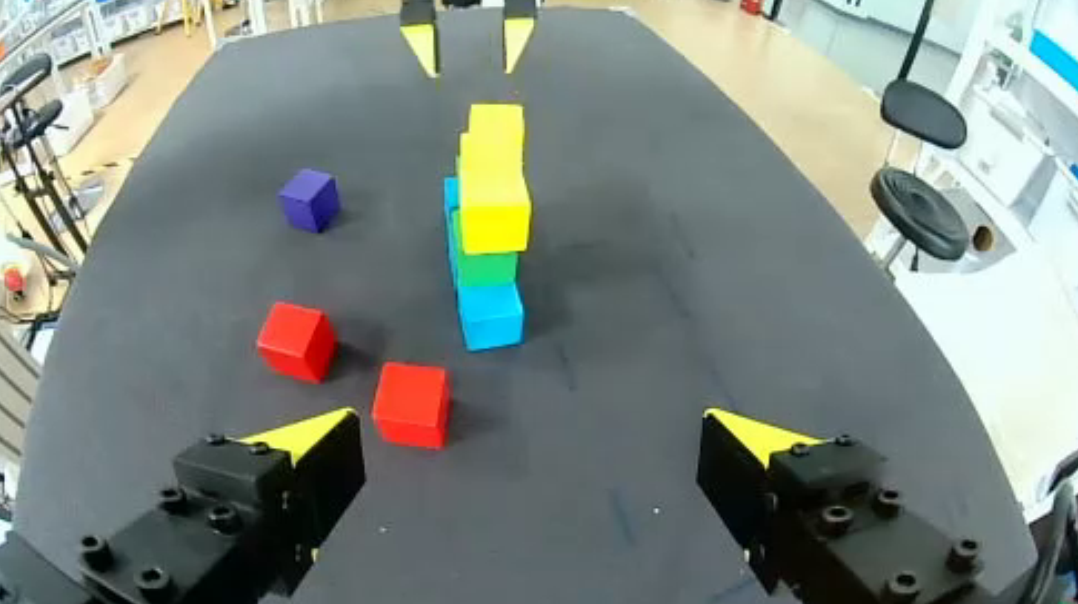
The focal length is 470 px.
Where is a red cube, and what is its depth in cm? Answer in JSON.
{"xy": [412, 396], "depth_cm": 19.7}
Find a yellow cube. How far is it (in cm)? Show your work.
Position in the image: (496, 212)
Edges: (495, 172), (495, 252)
Apparent size = 252 − 172 = 80 px
Real size ≈ 3.7 cm
Depth = focal length × real size ÷ apparent size = 470 × 3.7 ÷ 80 = 21.7 cm
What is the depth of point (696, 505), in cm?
19.9
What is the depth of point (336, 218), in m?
0.31
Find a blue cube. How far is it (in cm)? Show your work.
Position in the image: (492, 311)
Edges: (460, 319), (524, 314)
Apparent size = √((524 − 460)² + (319 − 314)²) = 64 px
Real size ≈ 3.3 cm
Depth = focal length × real size ÷ apparent size = 470 × 3.3 ÷ 64 = 24.2 cm
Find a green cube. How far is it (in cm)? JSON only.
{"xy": [481, 269], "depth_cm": 23.6}
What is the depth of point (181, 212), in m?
0.30
